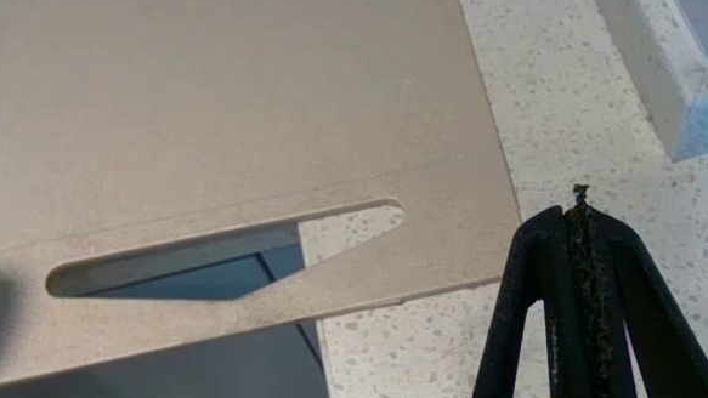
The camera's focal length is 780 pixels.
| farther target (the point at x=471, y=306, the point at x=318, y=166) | point at x=318, y=166 |
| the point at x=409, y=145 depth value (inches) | 14.4 |
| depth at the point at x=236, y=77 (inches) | 16.0 |
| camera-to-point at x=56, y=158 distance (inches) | 15.7 |
